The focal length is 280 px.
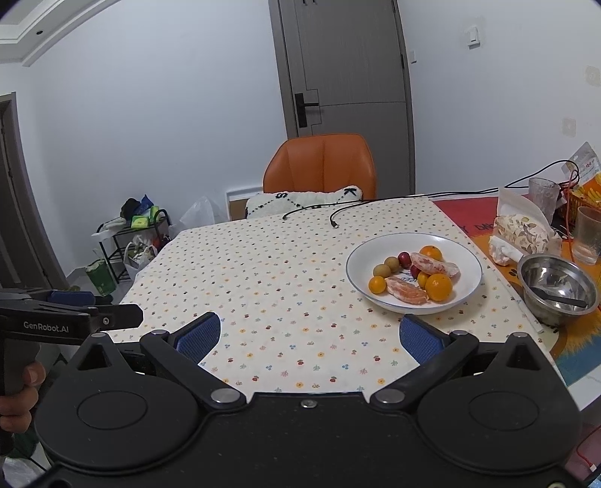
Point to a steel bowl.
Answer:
[557,287]

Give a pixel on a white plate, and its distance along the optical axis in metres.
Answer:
[465, 263], 0.391 metres

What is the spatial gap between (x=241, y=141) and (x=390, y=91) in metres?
1.077

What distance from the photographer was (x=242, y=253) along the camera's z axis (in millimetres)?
579

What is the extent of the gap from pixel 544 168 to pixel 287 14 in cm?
172.1

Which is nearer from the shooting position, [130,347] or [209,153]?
[130,347]

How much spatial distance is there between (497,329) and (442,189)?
1.419 meters

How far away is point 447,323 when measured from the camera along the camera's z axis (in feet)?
1.064

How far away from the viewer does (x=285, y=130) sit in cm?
175.8

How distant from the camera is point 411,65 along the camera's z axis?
1488mm

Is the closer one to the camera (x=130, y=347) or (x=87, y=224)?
(x=130, y=347)

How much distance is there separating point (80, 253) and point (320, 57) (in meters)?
2.675

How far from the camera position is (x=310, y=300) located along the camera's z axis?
41.5 centimetres

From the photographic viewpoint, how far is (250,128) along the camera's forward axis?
1.738 m

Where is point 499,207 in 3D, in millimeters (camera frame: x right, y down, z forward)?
(374, -80, 456)

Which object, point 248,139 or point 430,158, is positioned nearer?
point 430,158

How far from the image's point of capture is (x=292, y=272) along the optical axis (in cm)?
48.8

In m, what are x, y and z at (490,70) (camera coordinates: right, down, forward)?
(0.737, -0.722, 0.788)

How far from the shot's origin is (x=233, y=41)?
1.444m
